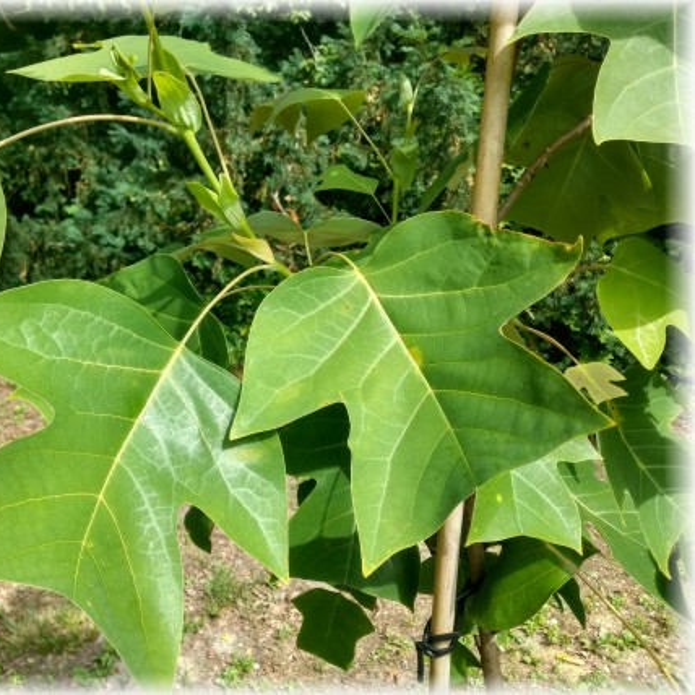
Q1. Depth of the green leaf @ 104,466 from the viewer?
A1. The camera is separated from the green leaf @ 104,466 by 0.458 m.

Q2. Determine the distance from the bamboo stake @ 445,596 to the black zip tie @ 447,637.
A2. From the bamboo stake @ 445,596 to the black zip tie @ 447,637 it is 0.020 m.

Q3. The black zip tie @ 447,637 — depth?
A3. From the look of it, the black zip tie @ 447,637 is 0.535 m from the camera.

